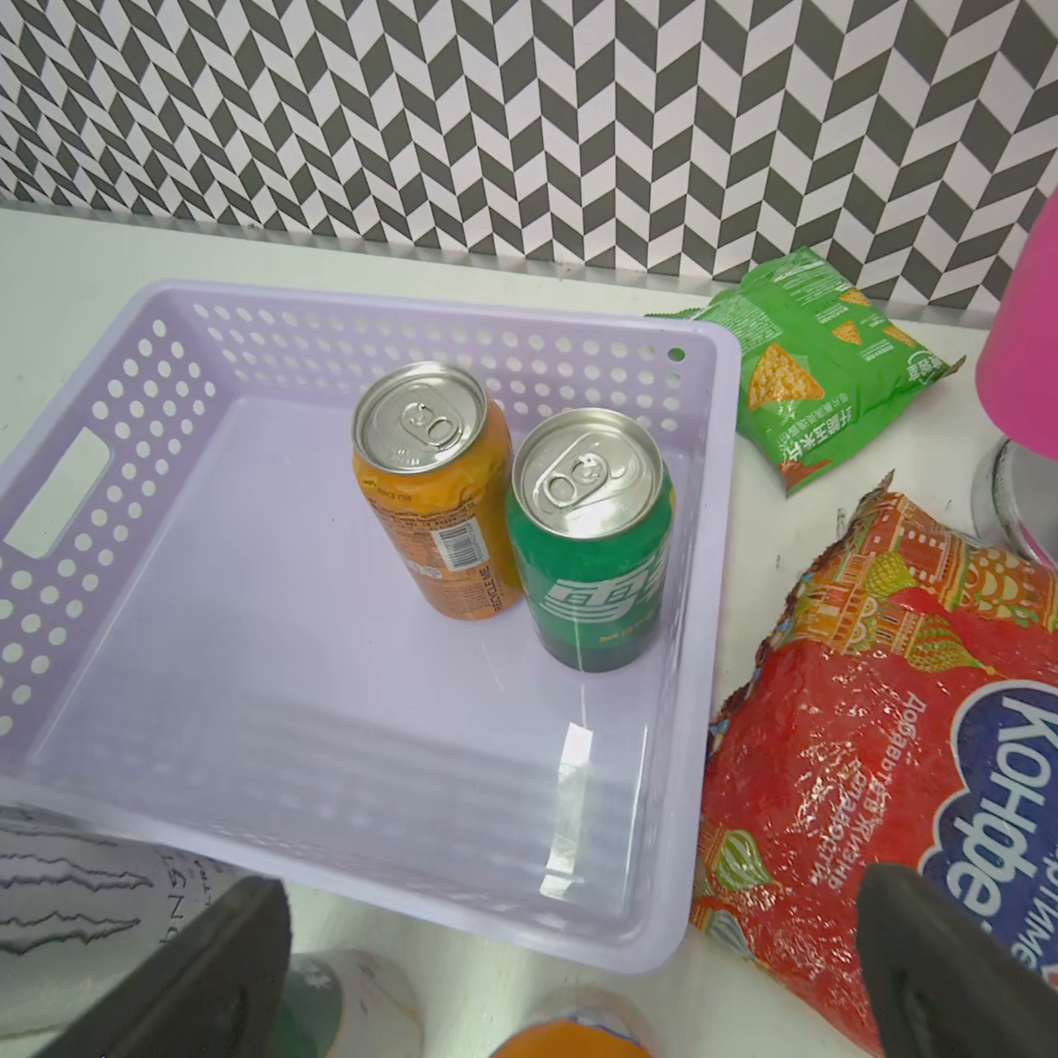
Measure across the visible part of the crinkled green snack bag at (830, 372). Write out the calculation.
Real span ≈ 13.3 cm
Edge pixels: (751, 271), (878, 433)
Apparent span = sqrt((878 - 751)^2 + (433 - 271)^2) = 206 px
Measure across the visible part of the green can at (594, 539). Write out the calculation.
Real span ≈ 5.9 cm
Edge pixels: (509, 529), (667, 549)
Apparent span = sqrt((667 - 509)^2 + (549 - 529)^2) = 159 px
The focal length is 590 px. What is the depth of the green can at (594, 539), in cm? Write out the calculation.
Distance from the camera = focal length * real span / apparent span = 590 * 5.9 / 159 = 21.9 cm
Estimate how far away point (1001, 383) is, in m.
0.212
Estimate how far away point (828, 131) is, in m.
0.335
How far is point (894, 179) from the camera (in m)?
0.343
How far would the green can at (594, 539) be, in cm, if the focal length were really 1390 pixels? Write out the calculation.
Distance from the camera = focal length * real span / apparent span = 1390 * 5.9 / 159 = 51.6 cm
